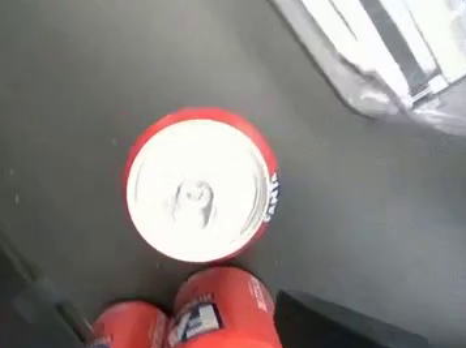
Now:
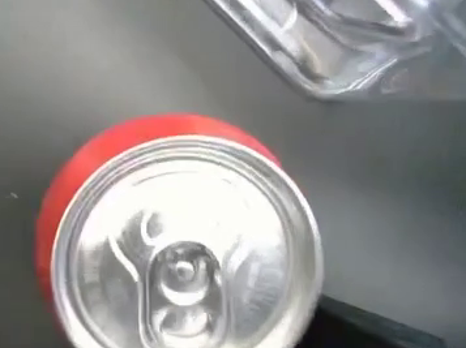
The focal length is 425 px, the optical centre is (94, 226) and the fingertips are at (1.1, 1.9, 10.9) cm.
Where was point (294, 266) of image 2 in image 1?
[258, 202]
